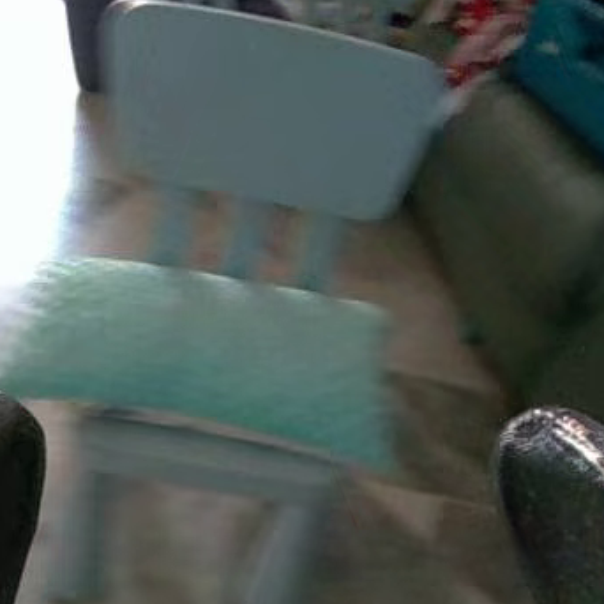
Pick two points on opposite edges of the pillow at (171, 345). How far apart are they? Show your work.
Real span ~ 39.6 cm
Opposite edges: (27, 316), (381, 388)
Span in the image = sqrt((381 - 27)**2 + (388 - 316)**2) = 361 px
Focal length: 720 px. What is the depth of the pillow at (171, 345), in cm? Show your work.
Depth = focal length * real span / span in the image = 720 * 39.6 / 361 = 79.0 cm
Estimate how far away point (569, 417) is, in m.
0.093
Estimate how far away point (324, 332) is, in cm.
82.4
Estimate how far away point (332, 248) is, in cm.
87.3
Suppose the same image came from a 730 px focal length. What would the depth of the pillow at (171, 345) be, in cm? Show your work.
Depth = focal length * real span / span in the image = 730 * 39.6 / 361 = 80.1 cm
